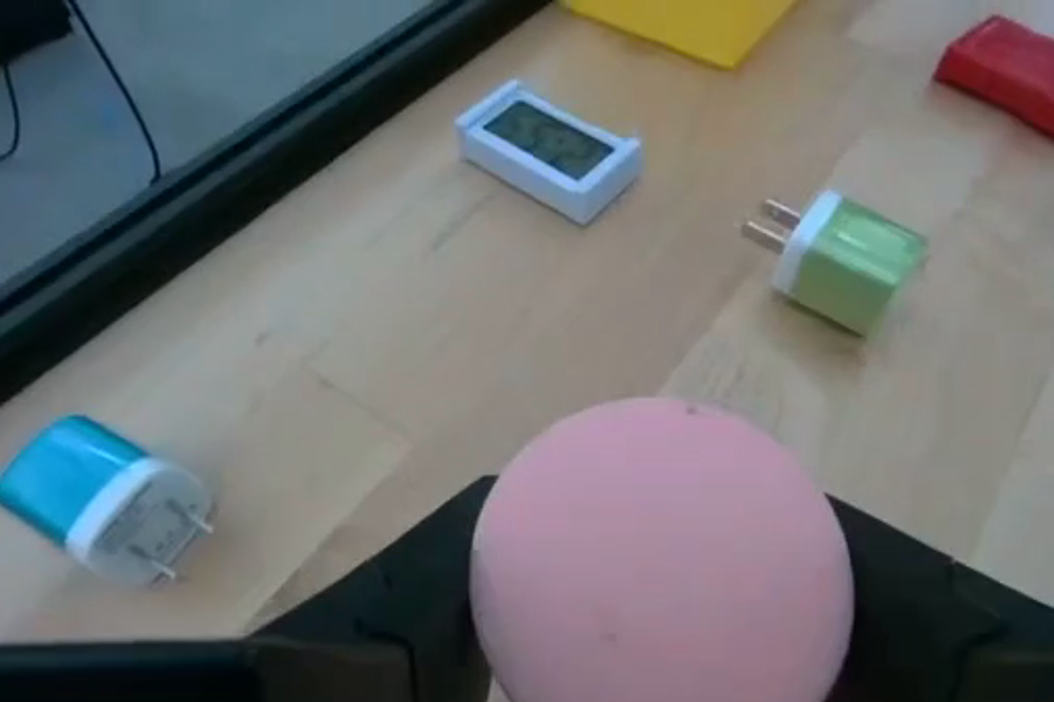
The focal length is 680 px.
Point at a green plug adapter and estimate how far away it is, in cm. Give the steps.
Position in the image: (848, 255)
Opposite edges: (801, 305), (853, 201)
Apparent size = sqrt((853 - 801)^2 + (305 - 201)^2) = 116 px
Physical size ≈ 3.4 cm
Distance = focal length * physical size / apparent size = 680 * 3.4 / 116 = 19.9 cm
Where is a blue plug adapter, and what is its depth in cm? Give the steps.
Position in the image: (103, 494)
Opposite edges: (29, 442), (181, 551)
Apparent size = sqrt((181 - 29)^2 + (551 - 442)^2) = 187 px
Physical size ≈ 4.4 cm
Distance = focal length * physical size / apparent size = 680 * 4.4 / 187 = 16.0 cm
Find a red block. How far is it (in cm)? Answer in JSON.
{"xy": [1034, 78], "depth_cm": 25.7}
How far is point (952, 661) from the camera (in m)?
0.061
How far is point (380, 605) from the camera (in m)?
0.065
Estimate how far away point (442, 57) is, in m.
0.283
